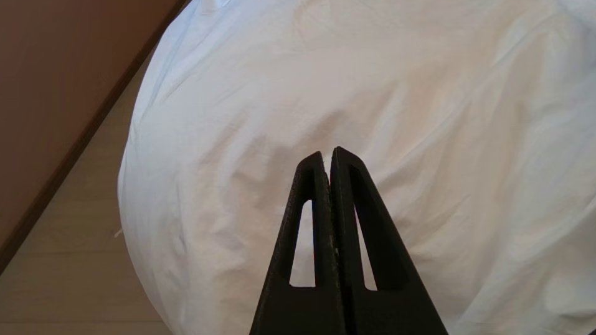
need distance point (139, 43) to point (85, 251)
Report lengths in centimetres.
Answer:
It comes to 116.7cm.
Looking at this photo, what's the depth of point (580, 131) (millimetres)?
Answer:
Maybe 307mm.
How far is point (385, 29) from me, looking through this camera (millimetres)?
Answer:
Point (385, 29) sits about 422mm away.
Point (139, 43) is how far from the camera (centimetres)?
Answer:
I'd estimate 192.2cm.
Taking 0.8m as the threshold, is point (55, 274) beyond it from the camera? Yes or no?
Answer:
Yes
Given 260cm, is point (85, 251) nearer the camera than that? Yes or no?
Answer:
Yes
